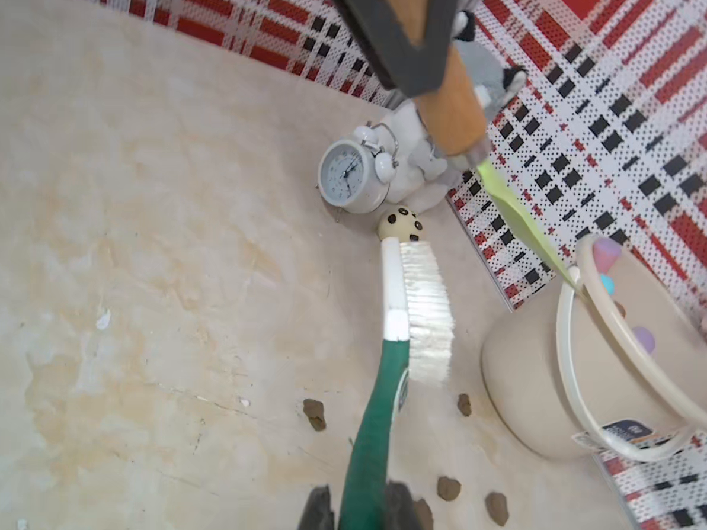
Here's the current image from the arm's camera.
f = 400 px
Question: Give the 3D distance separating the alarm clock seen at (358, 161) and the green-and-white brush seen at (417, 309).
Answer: 34.6 centimetres

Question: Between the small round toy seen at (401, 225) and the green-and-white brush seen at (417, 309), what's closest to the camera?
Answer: The green-and-white brush

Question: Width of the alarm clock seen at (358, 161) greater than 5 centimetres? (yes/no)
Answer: Yes

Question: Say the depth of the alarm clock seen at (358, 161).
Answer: 47.2 centimetres

